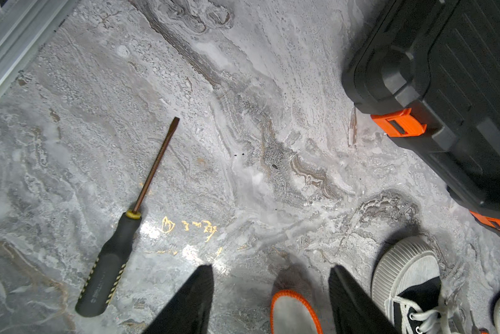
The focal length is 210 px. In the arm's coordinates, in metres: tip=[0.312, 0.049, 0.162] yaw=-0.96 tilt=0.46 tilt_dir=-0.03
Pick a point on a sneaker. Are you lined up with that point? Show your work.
Sneaker: at (296, 317)
Where the gripper would land: (234, 193)
Offset right in the picture ≈ 0.070 m
Offset up in the picture ≈ -0.148 m
Picture right, in the arm's axes = (cos(yaw), sin(yaw)) = (cos(-0.96), sin(-0.96)) = (0.574, -0.819)
Picture up, in the arm's axes = (-sin(yaw), cos(yaw)) = (0.819, 0.574)
Move = offset right · picture right + offset up · picture up = 0.070 · (0.574, -0.819) + (-0.148) · (0.819, 0.574) = (-0.081, -0.142) m
Goal = tip + move = (0.312, 0.049) + (-0.081, -0.142) = (0.231, -0.093) m
Length of the move = √((-0.081)² + (-0.142)²) = 0.163 m
Lined up (within 0.02 m)? 0.163 ≥ 0.02, so no
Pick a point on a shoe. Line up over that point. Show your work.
Shoe: at (425, 317)
Where the gripper would land: (234, 193)
Offset right in the picture ≈ 0.231 m
Offset up in the picture ≈ -0.157 m
Picture right, in the arm's axes = (cos(yaw), sin(yaw)) = (cos(-0.96), sin(-0.96)) = (0.574, -0.819)
Picture up, in the arm's axes = (-sin(yaw), cos(yaw)) = (0.819, 0.574)
Move = offset right · picture right + offset up · picture up = 0.231 · (0.574, -0.819) + (-0.157) · (0.819, 0.574) = (0.004, -0.279) m
Goal = tip + move = (0.312, 0.049) + (0.004, -0.279) = (0.316, -0.230) m
Length of the move = √(0.004² + (-0.279)²) = 0.279 m
Lined up to begin with (within 0.02 m)? 0.279 ≥ 0.02, so no
